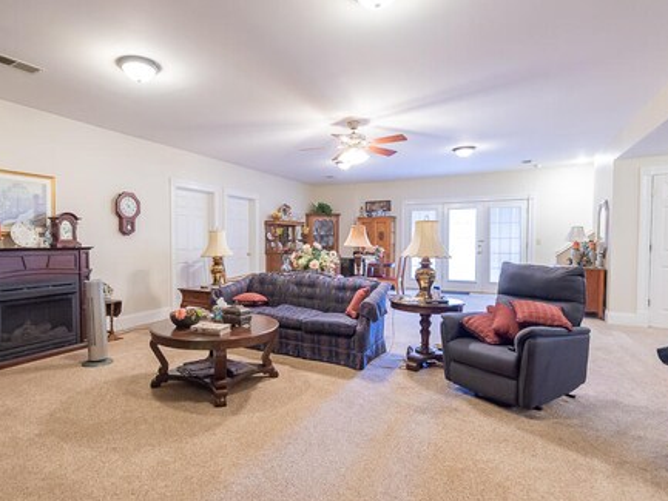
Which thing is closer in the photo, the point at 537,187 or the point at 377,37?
the point at 377,37

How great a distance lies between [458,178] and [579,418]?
6.38 meters

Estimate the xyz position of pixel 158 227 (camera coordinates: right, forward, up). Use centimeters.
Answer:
(-249, 518, 33)

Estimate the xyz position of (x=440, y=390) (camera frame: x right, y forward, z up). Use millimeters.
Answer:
(792, 3210, -1093)

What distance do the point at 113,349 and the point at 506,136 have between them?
541 cm

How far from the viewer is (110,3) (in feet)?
6.89

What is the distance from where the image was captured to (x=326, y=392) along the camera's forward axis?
9.94 feet

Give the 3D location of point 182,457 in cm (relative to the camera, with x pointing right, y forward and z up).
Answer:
(-82, 199, -112)

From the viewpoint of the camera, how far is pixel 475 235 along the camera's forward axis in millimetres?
8644

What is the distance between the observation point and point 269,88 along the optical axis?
3.45 metres

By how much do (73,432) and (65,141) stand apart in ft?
10.9

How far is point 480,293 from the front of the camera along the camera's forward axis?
8.65 metres

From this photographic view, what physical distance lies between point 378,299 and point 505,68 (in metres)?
2.14

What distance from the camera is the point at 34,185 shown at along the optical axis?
3.65 meters

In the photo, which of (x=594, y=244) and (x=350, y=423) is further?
(x=594, y=244)

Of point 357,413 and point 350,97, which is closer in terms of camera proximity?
point 357,413

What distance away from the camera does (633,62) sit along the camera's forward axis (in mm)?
3381

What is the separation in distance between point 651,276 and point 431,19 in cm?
521

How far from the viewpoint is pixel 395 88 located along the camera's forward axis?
3.60m

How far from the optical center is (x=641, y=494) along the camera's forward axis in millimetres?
2048

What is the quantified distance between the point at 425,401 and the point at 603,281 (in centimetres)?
469

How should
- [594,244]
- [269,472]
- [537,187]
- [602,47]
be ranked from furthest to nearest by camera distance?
1. [537,187]
2. [594,244]
3. [602,47]
4. [269,472]

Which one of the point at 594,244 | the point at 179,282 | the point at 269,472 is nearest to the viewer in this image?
the point at 269,472
